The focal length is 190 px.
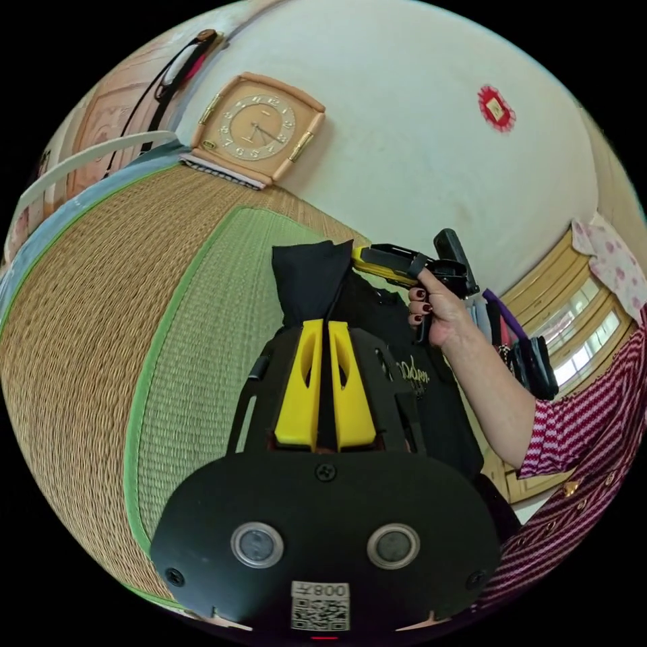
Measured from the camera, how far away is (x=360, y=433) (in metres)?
0.063

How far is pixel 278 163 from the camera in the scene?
503mm

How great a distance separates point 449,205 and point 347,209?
546 millimetres

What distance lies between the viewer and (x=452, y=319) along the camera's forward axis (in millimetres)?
227

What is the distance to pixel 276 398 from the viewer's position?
0.074 m

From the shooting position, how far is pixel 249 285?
0.278 m

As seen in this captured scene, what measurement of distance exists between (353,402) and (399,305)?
1.677 feet

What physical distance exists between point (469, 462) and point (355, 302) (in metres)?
0.522

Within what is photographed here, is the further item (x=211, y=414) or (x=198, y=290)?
(x=198, y=290)

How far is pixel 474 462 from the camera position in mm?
356

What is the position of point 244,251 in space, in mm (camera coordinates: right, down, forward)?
(-154, -143, 314)

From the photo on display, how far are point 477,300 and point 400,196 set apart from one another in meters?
1.109

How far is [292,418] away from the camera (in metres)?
0.067

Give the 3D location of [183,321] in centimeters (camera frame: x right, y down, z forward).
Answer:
(-16.6, -0.9, 18.1)

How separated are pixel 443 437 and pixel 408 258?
14.93 inches

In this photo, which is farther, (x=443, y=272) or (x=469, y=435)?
(x=469, y=435)

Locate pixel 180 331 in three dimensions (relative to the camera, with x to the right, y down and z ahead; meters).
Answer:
(-0.163, 0.003, 0.173)

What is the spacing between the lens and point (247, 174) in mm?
479

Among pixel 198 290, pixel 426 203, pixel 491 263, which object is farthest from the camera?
pixel 491 263

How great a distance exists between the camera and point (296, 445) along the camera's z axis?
0.061m

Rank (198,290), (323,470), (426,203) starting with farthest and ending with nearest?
(426,203) → (198,290) → (323,470)

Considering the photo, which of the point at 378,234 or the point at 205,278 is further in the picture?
the point at 378,234

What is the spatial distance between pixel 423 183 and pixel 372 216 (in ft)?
0.984
